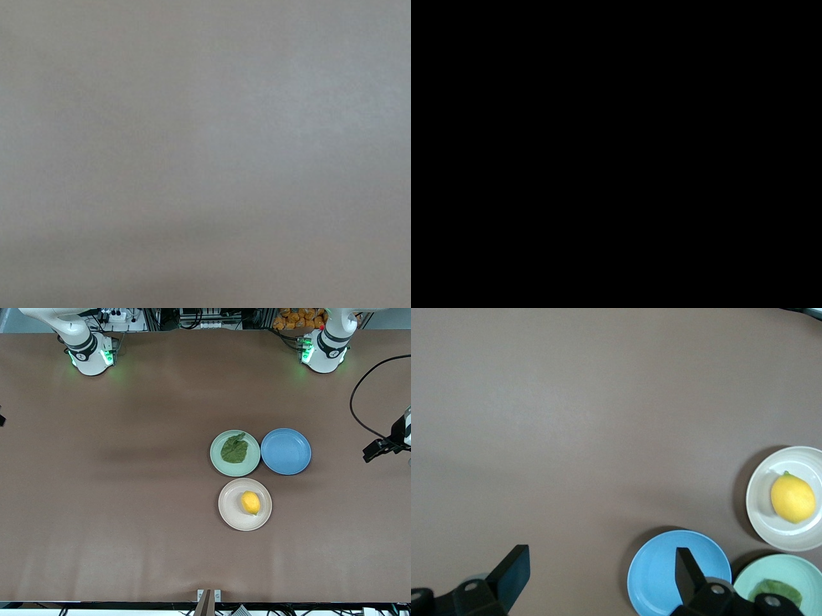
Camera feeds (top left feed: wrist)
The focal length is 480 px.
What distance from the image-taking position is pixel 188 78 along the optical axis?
65.4 cm

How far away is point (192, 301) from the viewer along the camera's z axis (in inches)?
25.62

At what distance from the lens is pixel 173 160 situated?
65.5 cm

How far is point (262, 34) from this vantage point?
0.64 m

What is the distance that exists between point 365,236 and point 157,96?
1.105 ft

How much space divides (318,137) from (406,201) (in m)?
0.14

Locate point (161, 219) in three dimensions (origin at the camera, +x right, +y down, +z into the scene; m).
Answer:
(-0.059, 0.090, 0.656)

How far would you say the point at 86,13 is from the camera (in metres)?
0.67

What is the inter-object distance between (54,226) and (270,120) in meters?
0.33

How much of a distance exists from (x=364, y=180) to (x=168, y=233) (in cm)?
27.3

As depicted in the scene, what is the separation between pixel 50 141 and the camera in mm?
674

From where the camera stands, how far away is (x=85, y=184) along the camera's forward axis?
2.193ft

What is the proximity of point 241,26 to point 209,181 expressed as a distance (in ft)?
0.69

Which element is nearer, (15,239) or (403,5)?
(403,5)

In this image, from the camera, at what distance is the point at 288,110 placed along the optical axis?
0.64 meters

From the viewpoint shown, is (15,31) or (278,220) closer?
(278,220)

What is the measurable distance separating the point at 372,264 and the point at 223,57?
340mm

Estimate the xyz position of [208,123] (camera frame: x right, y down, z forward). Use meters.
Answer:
(0.004, -0.040, 0.650)

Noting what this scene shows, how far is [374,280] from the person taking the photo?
625 millimetres

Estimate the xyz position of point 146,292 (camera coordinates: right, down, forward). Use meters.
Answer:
(-0.082, 0.192, 0.658)
